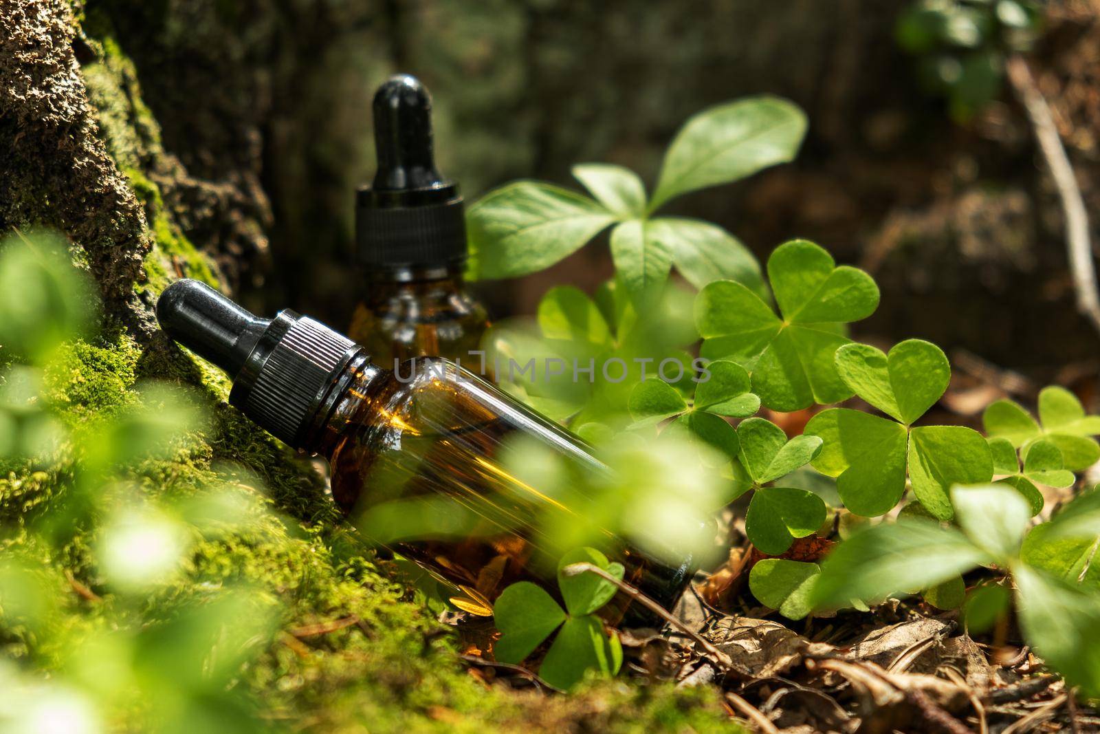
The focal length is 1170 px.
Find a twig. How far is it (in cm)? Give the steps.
Location: (652, 607)
Endpoints: (570, 563), (733, 662)
Size in pixels = √((733 - 570)² + (662 - 563)²) = 191 px
Physical size ≈ 3.1 cm
Distance = focal length × physical size / size in pixels = 1170 × 3.1 / 191 = 19.0 cm
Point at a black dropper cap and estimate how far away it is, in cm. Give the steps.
Location: (260, 354)
Endpoints: (161, 295), (326, 396)
Size in pixels = √((326 - 161)² + (396 - 295)²) = 193 px
Physical size ≈ 3.4 cm
Distance = focal length × physical size / size in pixels = 1170 × 3.4 / 193 = 20.6 cm
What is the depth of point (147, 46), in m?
0.27
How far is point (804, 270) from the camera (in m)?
0.23
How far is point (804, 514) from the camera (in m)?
0.21
